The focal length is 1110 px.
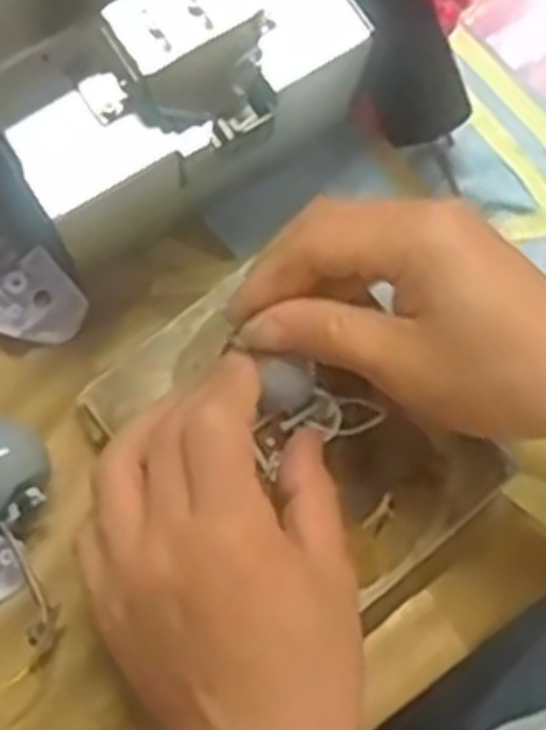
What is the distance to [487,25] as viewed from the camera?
44.3 centimetres

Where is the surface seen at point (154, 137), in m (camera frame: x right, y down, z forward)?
(-0.038, -0.072, 0.346)

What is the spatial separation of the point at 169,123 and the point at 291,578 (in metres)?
0.144

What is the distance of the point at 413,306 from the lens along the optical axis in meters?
0.317

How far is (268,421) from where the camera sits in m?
0.364

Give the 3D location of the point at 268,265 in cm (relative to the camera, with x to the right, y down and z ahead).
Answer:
(-0.2, -3.1, 33.7)

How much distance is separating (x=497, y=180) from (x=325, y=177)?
0.067 meters

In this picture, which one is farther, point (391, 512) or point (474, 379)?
point (391, 512)

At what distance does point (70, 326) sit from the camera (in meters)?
0.408

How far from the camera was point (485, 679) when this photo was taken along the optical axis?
1.524ft

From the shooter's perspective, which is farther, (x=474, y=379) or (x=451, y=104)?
(x=451, y=104)

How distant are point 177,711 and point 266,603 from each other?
4.3 cm

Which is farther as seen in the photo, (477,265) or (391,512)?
(391,512)

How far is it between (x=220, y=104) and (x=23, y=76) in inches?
2.55

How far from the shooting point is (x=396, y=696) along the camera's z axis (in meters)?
0.386

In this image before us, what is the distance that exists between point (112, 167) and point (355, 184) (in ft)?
0.415

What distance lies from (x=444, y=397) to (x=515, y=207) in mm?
136

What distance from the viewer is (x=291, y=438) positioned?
0.364 metres

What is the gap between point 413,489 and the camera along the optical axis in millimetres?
379

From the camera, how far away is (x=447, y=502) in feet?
1.243

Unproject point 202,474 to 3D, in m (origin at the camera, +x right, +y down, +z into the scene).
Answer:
(-0.020, 0.030, 0.319)
